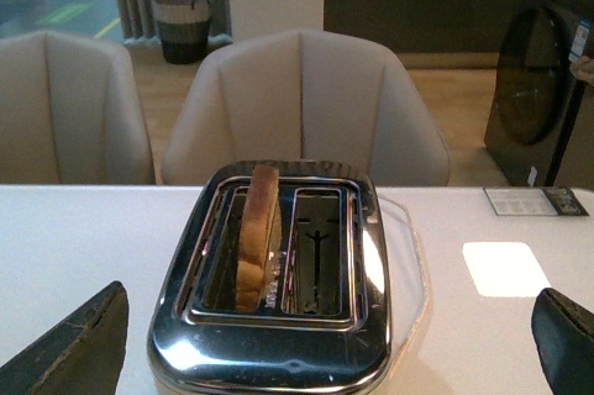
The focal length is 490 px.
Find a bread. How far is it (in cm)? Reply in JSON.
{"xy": [259, 226], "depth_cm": 34.0}
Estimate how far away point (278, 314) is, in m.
0.31
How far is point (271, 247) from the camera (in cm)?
35.3
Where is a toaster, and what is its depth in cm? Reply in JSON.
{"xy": [271, 390], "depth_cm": 26.7}
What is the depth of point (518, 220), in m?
0.70
